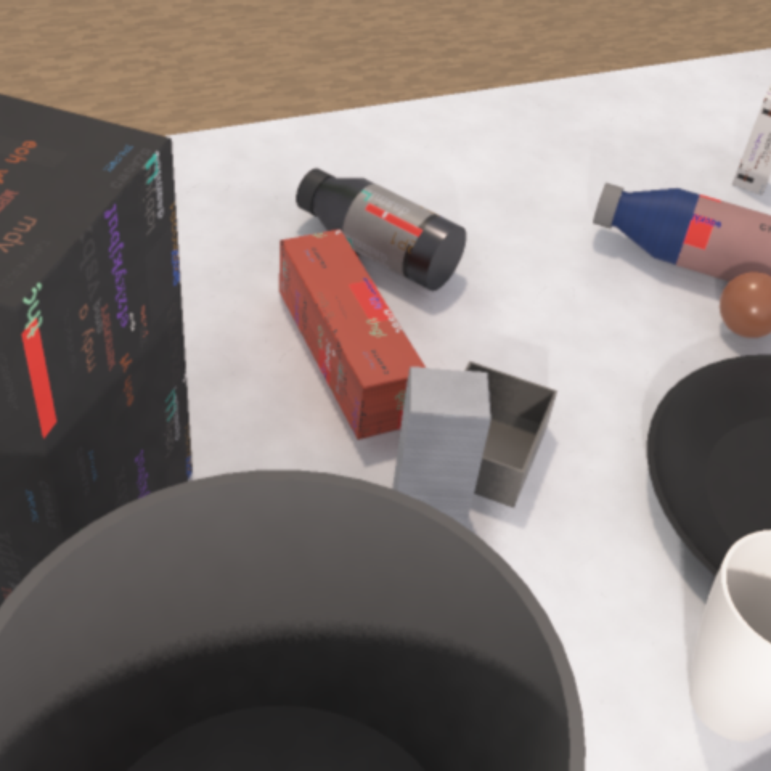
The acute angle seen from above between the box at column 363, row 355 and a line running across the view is 67°.
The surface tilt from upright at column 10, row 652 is 1°.
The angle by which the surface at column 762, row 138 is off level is 90°.
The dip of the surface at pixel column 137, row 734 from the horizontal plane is 87°.
